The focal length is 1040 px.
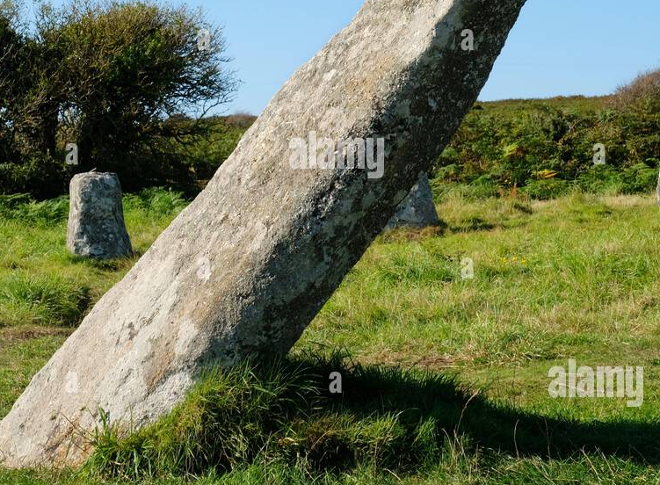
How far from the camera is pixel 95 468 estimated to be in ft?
22.4

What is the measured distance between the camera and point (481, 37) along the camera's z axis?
719 centimetres

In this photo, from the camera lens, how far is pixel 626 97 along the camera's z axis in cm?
4021

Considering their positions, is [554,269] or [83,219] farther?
[83,219]

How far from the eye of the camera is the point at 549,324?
39.3 ft

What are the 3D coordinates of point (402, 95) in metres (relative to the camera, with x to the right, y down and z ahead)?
(0.50, -1.00, 7.03)

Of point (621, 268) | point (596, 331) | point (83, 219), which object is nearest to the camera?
point (596, 331)

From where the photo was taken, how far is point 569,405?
9091 mm

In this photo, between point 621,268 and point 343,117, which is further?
point 621,268

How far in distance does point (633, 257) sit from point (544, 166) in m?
15.7

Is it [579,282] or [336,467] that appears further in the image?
[579,282]

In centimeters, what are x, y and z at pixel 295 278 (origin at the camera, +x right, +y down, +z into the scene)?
(-23, 25, 705)

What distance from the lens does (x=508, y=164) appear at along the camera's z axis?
30.1 metres

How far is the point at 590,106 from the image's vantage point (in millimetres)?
43343

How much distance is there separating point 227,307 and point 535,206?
16198mm

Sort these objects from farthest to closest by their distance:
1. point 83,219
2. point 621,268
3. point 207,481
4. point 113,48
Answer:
point 113,48, point 83,219, point 621,268, point 207,481

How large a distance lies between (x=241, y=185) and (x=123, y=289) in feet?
4.15

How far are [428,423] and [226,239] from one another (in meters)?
1.87

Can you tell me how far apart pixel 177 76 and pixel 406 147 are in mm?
23352

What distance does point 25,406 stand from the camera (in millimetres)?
7851

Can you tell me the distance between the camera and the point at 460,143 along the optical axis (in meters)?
34.4

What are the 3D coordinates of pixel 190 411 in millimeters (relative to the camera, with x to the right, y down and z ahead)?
(-912, 1103, 6828)

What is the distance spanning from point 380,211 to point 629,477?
7.98 ft
